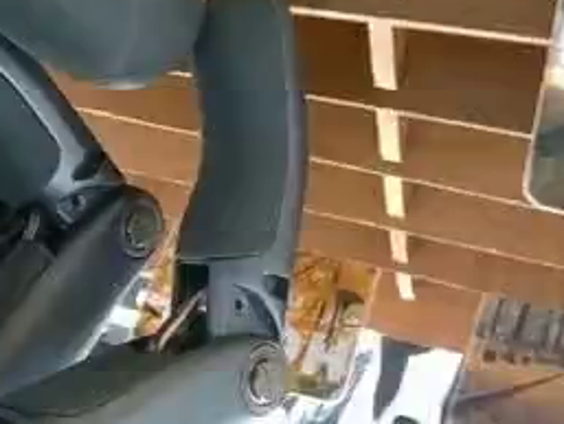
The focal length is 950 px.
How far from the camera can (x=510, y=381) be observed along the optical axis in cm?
22.5

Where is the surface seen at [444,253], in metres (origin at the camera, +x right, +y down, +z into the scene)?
(0.039, 0.010, 0.236)

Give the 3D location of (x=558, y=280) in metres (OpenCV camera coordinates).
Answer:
(0.064, 0.016, 0.229)

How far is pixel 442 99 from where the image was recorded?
0.534 feet

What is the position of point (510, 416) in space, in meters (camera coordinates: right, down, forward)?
(0.051, 0.046, 0.222)

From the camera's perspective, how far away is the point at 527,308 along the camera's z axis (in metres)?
0.232

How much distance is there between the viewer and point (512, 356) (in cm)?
22.7

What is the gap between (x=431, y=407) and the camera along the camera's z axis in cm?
202.9

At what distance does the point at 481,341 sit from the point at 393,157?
2.56 inches

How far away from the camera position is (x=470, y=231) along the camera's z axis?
0.685 feet

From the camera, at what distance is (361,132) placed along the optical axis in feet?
0.632

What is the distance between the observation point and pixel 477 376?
8.92 inches

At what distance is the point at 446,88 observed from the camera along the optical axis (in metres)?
0.163
